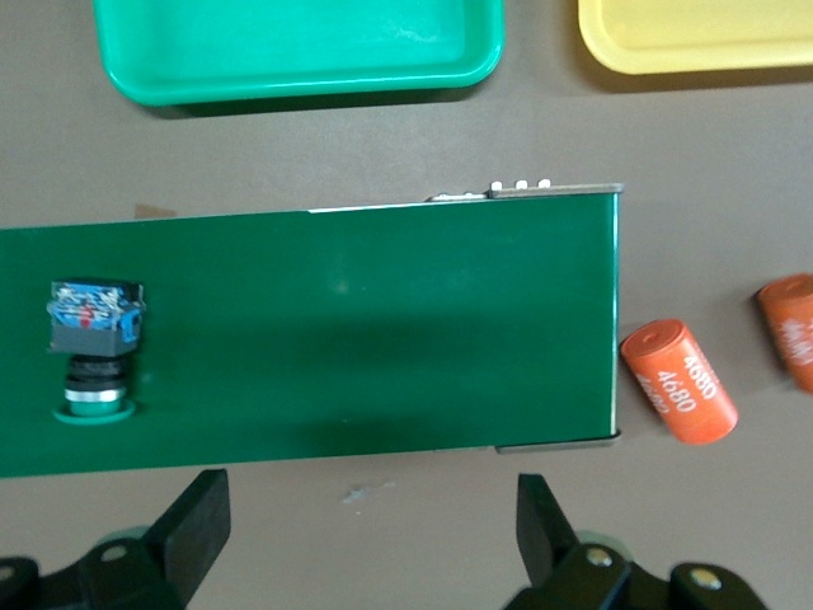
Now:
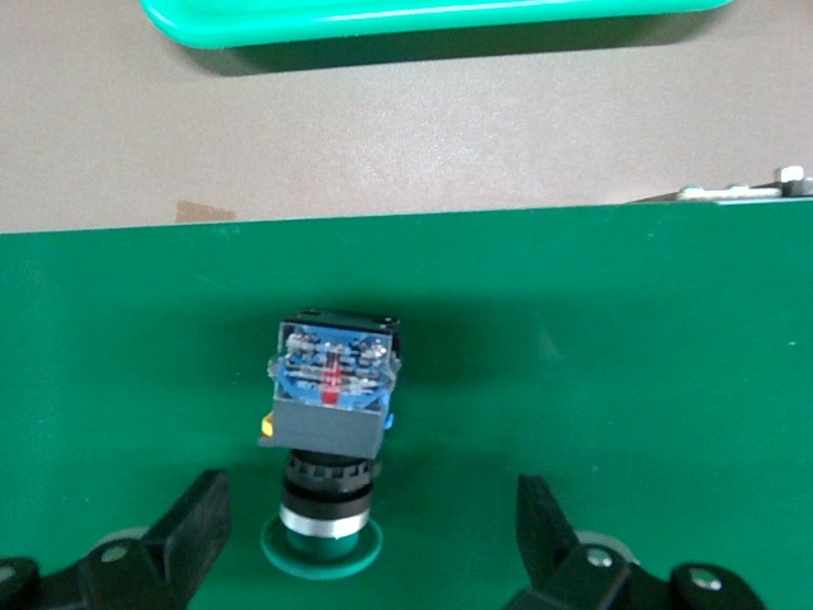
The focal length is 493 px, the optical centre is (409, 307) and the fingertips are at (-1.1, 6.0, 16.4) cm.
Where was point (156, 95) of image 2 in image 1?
[118, 133]
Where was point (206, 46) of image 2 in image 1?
[153, 103]
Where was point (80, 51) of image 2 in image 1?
[63, 102]
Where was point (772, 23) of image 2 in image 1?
[511, 91]
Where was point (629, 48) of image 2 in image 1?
[431, 104]
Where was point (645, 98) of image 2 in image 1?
[443, 135]
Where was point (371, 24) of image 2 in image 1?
[262, 92]
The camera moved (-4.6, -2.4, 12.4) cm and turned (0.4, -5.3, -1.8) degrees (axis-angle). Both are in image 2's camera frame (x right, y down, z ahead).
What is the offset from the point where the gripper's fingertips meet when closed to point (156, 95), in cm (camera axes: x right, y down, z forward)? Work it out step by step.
In image 1: (118, 133)
Lens distortion: small
Without the rotation = (118, 133) rotated by (-0.4, 5.3, 1.8) degrees = (182, 137)
Shift in y = 137 - 95 = 42 px
Pixels from centre = 137 - 307 = -170 px
Depth = (focal length × move down - pixels from centre × move ahead) / shift = (493 × (-2.4) - (-170) × 12.4) / 42 = (-1183.2 - (-2108)) / 42 = 924.8 / 42 = 22.0 cm
Right of the camera ≈ -11.4 cm
Down from the camera ≈ -9.6 cm
From the fingertips = (right, down, depth) - fingertips = (-11.4, -9.6, 22.0) - (-1.1, 6.0, 16.4) = (-10.3, -15.6, 5.6) cm
Would closing now pinch that exact spot? no
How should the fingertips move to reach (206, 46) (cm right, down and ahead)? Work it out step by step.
In image 1: (153, 103)
Lens distortion: small
Without the rotation = (153, 103) rotated by (-0.4, 5.3, 1.8) degrees = (215, 108)
Shift in y = 108 - 46 = 62 px
Pixels from centre = 108 - 307 = -199 px
Depth = (focal length × move down - pixels from centre × move ahead) / shift = (493 × (-2.4) - (-199) × 12.4) / 62 = (-1183.2 - (-2467.6)) / 62 = 1284.4 / 62 = 20.7 cm
Right of the camera ≈ -8.7 cm
Down from the camera ≈ -11.0 cm
From the fingertips = (right, down, depth) - fingertips = (-8.7, -11.0, 20.7) - (-1.1, 6.0, 16.4) = (-7.6, -17.0, 4.3) cm
Would closing now pinch that exact spot? no
